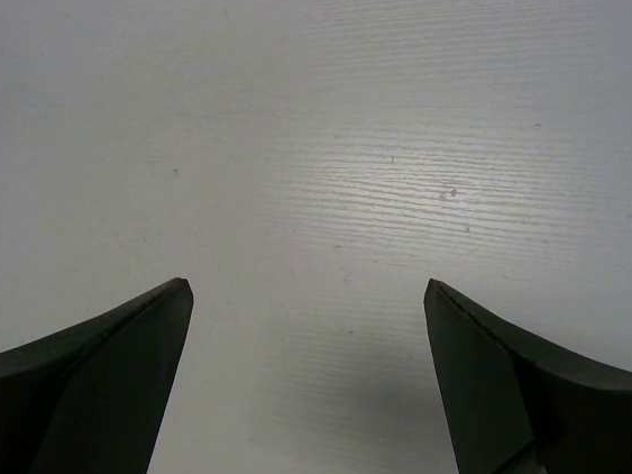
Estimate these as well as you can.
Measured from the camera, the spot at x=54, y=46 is 36 cm away.
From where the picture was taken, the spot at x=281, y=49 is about 29 cm away.
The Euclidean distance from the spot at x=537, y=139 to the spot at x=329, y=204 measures 12 cm.
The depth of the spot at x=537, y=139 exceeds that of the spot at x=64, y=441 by 16 cm.
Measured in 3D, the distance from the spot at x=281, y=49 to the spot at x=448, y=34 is 11 cm.
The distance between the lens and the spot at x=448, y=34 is 26 cm.
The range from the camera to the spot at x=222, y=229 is 30 cm.
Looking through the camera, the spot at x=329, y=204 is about 27 cm away.
